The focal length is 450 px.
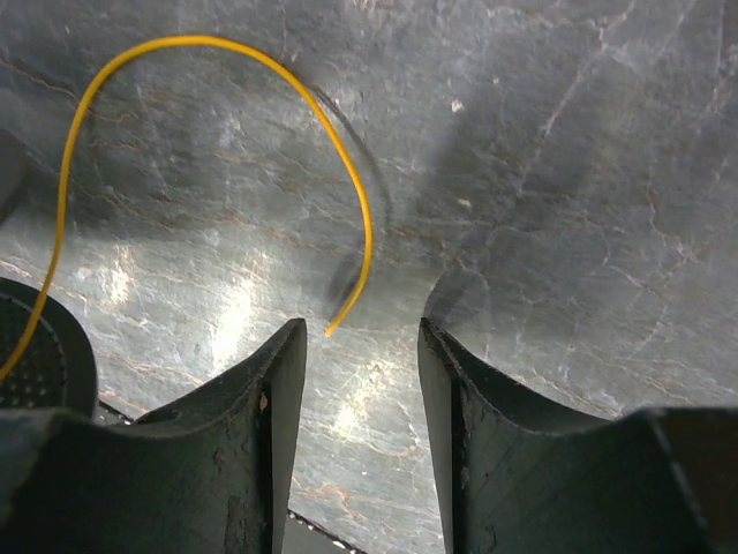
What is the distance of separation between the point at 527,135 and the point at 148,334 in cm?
17.1

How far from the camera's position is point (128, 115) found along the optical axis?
0.14 meters

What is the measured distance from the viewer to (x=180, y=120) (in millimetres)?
138

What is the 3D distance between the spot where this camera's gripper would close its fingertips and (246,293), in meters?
0.05

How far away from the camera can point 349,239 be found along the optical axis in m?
0.14

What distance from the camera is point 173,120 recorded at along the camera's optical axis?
13.8cm

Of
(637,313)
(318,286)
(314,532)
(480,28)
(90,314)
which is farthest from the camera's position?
(314,532)

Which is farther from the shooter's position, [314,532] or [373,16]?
[314,532]

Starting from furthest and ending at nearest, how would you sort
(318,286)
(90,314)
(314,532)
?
(314,532) → (90,314) → (318,286)

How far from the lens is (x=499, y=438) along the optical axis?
0.06 meters

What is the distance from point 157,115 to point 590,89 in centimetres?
12.3

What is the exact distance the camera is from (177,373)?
205mm

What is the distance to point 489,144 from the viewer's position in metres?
0.12

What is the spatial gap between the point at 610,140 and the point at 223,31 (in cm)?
10.4

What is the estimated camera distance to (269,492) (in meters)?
0.09

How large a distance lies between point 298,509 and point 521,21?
238mm

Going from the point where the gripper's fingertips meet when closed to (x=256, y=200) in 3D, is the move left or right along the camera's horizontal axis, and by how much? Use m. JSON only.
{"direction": "left", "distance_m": 0.033}

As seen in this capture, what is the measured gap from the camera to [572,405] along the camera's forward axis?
153mm

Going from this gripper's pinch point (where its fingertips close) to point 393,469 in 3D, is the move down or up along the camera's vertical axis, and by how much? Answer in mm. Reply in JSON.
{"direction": "down", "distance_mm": 66}

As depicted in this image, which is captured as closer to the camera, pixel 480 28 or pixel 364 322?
pixel 480 28

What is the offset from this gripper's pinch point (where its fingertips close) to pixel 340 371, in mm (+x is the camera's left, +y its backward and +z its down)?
(8, -25, 18)

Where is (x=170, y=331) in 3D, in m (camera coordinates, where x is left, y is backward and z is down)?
(0.084, -0.191, 0.023)

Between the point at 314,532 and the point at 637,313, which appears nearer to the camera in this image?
the point at 637,313

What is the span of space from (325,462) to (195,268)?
4.25 inches

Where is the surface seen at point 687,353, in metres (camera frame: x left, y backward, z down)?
(-0.094, -0.131, 0.022)

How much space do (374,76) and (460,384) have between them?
0.260 feet

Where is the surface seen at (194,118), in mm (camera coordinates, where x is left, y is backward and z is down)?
(52, -136, -48)
